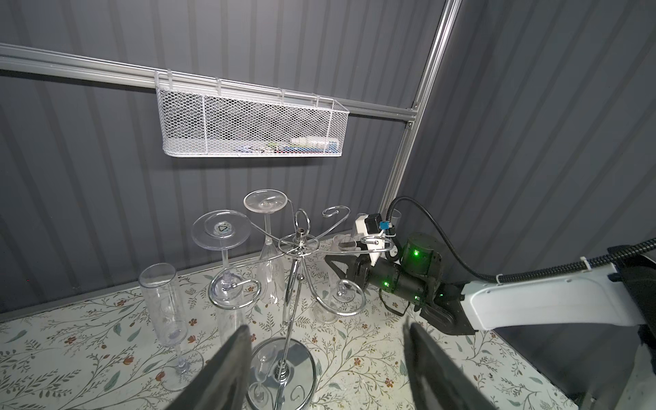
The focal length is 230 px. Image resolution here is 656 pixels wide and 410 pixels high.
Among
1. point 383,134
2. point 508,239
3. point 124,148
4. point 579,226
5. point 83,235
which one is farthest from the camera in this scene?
point 383,134

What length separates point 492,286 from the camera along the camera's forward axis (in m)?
0.352

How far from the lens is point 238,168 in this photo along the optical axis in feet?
2.027

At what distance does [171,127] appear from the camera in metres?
0.390

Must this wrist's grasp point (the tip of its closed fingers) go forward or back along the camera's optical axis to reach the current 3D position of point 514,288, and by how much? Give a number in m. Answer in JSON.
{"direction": "forward", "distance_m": 0.232}

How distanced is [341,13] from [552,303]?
672mm

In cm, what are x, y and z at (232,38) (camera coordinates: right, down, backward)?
(-20.0, -32.4, -47.7)

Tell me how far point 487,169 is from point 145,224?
0.944m

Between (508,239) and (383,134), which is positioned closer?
(508,239)

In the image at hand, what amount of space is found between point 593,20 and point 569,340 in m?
0.695

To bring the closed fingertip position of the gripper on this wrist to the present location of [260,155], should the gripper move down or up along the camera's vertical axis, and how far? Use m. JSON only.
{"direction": "up", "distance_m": 0.151}

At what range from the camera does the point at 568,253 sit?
1.839 feet

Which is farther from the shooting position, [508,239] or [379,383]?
[508,239]

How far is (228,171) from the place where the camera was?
60.8 centimetres

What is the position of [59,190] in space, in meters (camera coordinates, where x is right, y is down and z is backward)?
(-0.526, -0.028, -0.448)

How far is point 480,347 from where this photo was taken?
0.607m

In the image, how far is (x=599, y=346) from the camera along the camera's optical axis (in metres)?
0.536

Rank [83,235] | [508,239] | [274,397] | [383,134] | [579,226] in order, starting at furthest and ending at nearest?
1. [383,134]
2. [508,239]
3. [579,226]
4. [83,235]
5. [274,397]

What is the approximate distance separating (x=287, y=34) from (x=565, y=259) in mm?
839

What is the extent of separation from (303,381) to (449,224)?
64.9cm

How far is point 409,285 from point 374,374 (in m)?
0.227

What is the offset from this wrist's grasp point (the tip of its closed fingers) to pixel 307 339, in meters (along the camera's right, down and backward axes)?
(-0.048, 0.247, -0.453)

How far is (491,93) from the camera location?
656 millimetres

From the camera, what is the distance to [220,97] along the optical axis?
402 mm

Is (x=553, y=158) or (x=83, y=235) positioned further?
(x=553, y=158)

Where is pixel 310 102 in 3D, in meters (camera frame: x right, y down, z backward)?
(-0.047, -0.254, -0.608)

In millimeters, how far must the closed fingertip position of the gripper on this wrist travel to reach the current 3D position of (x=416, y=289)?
382
